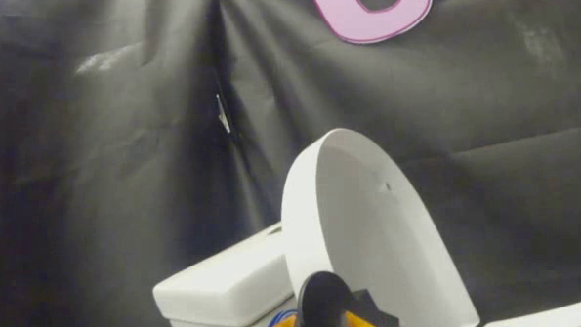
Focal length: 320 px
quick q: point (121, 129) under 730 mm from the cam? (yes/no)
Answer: yes
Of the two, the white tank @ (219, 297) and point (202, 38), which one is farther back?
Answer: point (202, 38)
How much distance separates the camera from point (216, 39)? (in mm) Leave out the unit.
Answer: 741
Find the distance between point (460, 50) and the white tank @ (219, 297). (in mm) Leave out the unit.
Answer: 689
